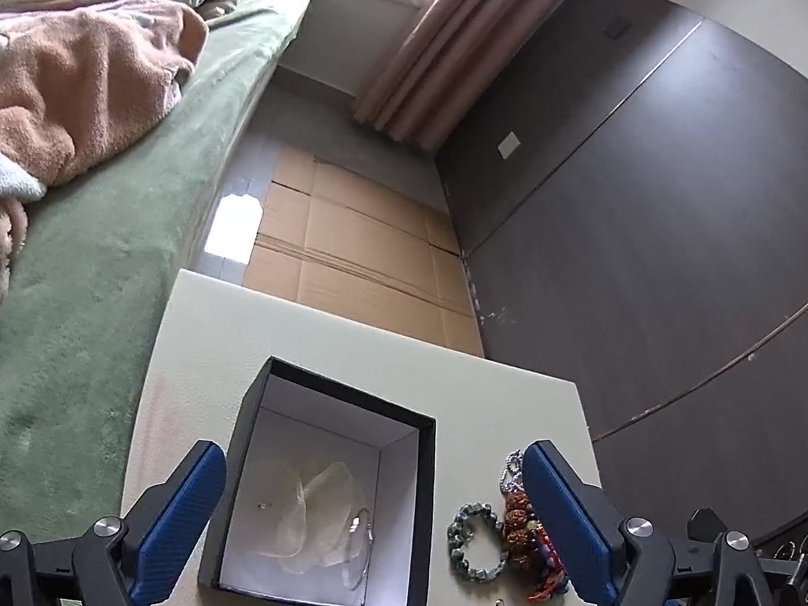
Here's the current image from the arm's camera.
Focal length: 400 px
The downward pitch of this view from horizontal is 39°.
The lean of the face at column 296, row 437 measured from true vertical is 87°.
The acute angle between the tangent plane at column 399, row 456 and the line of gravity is 0°.
